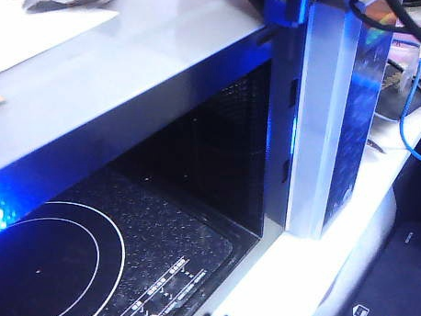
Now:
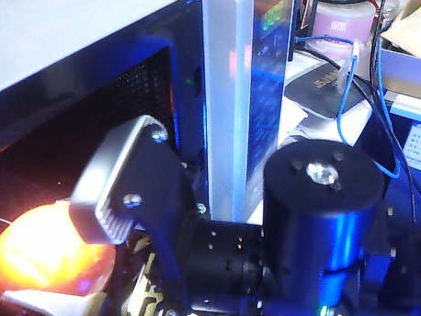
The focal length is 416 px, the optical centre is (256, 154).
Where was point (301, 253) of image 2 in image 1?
moved
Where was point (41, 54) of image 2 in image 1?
[172, 56]
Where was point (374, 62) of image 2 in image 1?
out of view
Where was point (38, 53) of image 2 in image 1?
[169, 56]
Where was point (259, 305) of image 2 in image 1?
moved
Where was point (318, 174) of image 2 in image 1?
moved
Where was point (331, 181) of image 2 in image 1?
moved
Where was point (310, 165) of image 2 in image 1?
moved
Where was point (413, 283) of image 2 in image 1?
moved
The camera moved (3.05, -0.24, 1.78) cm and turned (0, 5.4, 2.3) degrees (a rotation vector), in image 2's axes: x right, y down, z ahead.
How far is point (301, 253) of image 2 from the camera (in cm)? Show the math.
In image 1: it moved, so can't triangulate
Estimated depth ≈ 20.7 cm
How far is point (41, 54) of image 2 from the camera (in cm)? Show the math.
In image 1: (172, 56)
Lens distortion: small
With the camera's turn undone = (172, 56) rotated by (0, -5.4, -2.3) degrees = (126, 58)
Disparity in x = 126 − 41 = 85 px
Pixels from centre = 126 − 256 = -130 px
Depth = (focal length × move right − pixels from centre × move ahead) ÷ disparity = (416 × 3.05 − (-130) × 1.78) ÷ 85 = (1268.8 − (-231.4)) ÷ 85 = 1500.2 ÷ 85 = 17.6 cm
